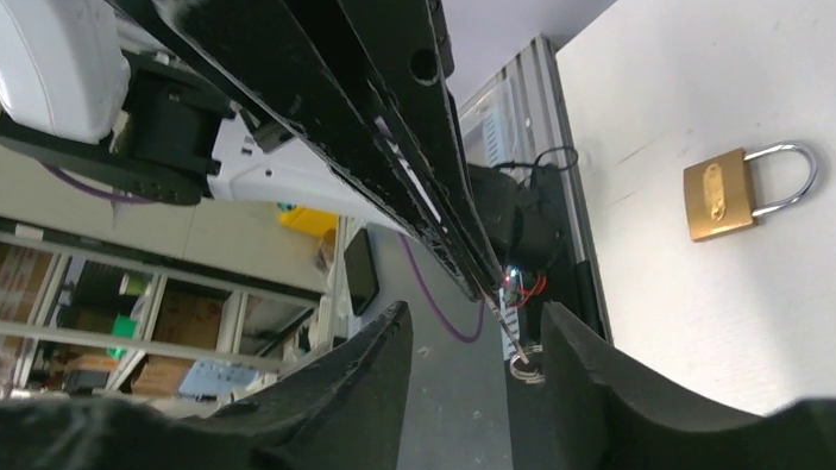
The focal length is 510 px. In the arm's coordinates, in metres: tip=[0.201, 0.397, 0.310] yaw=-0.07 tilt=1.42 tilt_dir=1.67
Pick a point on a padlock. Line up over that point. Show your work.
Padlock: pixel (721, 210)
Where the gripper would land: (827, 416)
Offset right in the picture: about -0.026 m
Offset up in the picture: about 0.159 m
Picture right, in the arm's axes = (cos(yaw), sin(yaw)) = (cos(-0.07), sin(-0.07)) = (0.998, -0.070)
Picture up, in the arm's axes = (-sin(yaw), cos(yaw)) = (0.070, 0.998)
Move = offset right * picture right + offset up * picture up = -0.026 * (0.998, -0.070) + 0.159 * (0.070, 0.998) = (-0.015, 0.161) m
Goal = tip + move = (0.201, 0.397) + (-0.015, 0.161) = (0.186, 0.558) m
Distance to move = sqrt((-0.015)^2 + 0.161^2) = 0.162 m
Lined up already (within 0.02 m)? 0.162 >= 0.02, so no
